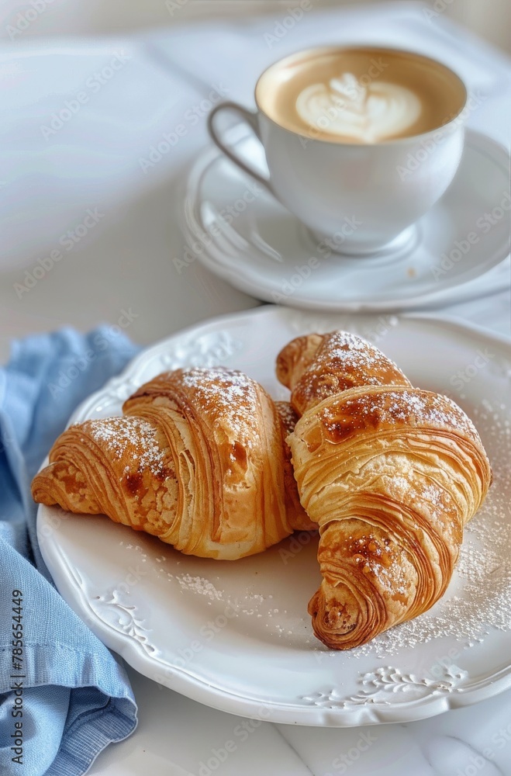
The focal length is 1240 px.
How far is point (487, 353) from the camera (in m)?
0.531
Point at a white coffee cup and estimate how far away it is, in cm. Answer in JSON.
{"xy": [352, 172], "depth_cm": 56.3}
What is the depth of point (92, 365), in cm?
57.0
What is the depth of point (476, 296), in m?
0.569
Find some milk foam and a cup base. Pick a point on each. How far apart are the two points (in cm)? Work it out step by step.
Milk foam: at (358, 109), depth ≈ 59.4 cm
Cup base: at (374, 252), depth ≈ 60.2 cm
Offset across the image ≈ 6.8 cm
Depth offset = 60.2 − 59.4 = 0.8 cm
Total distance = √(offset across the image² + depth offset²) = √(6.8² + 0.8²) = 6.8 cm
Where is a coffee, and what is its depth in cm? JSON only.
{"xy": [360, 95], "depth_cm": 60.5}
